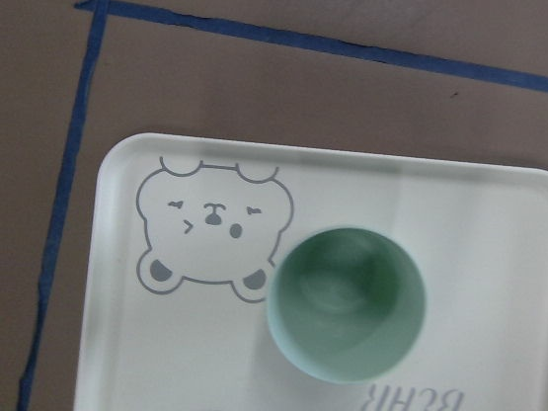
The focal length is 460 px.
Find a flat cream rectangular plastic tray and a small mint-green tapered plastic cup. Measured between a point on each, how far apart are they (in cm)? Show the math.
Flat cream rectangular plastic tray: pixel (493, 223), depth ≈ 29.9 cm
Small mint-green tapered plastic cup: pixel (345, 302), depth ≈ 29.8 cm
Gap across the image ≈ 11.0 cm
Depth gap = 29.9 - 29.8 = 0.1 cm
Total distance = √(gap across the image² + depth gap²) = √(11.0² + 0.1²) = 11.0 cm
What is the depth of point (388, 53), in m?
0.301
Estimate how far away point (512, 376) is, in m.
0.298
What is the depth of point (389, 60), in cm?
30.1
